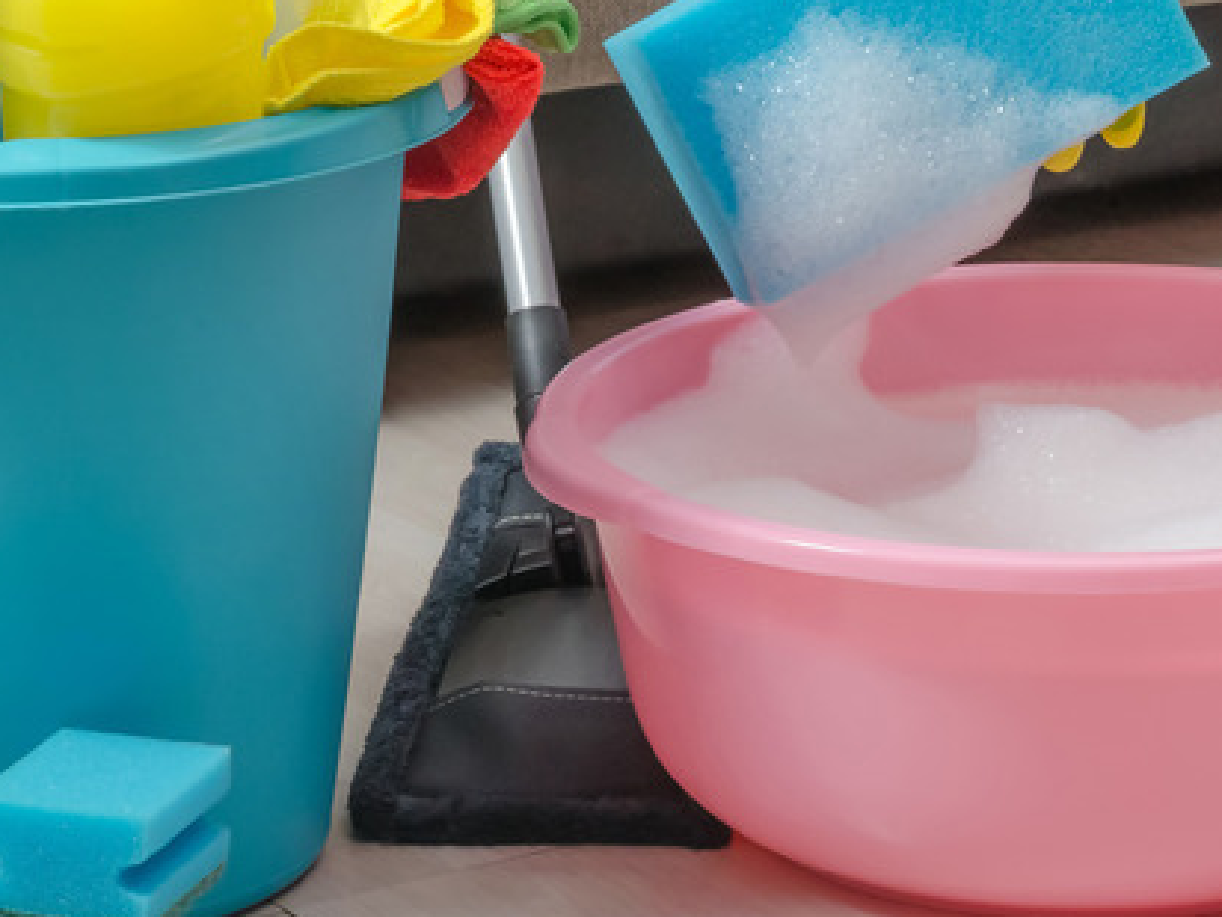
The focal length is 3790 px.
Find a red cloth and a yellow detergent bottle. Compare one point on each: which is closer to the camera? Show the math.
Red cloth: pixel (481, 123), depth ≈ 130.7 cm
Yellow detergent bottle: pixel (126, 25), depth ≈ 117.9 cm
Compare the depths: 117.9 < 130.7
Answer: yellow detergent bottle
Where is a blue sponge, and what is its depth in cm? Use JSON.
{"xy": [926, 51], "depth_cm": 131.1}
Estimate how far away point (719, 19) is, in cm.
129.8
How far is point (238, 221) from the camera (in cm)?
120.8
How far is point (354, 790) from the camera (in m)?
1.364
